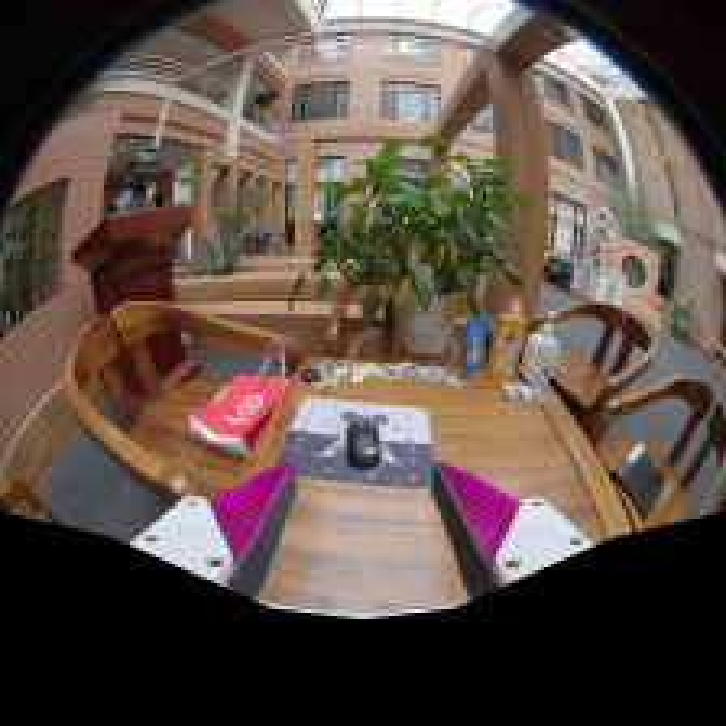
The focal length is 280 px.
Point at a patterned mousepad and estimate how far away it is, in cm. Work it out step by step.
Location: (312, 442)
Endpoints: (288, 434), (430, 450)
Size in pixels = √((430 − 288)² + (450 − 434)²) = 143 px
Actual size ≈ 25.2 cm
Distance = focal length × actual size / size in pixels = 280 × 25.2 / 143 = 49.3 cm
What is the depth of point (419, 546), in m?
0.30
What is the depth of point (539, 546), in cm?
6.4
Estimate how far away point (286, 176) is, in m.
6.76
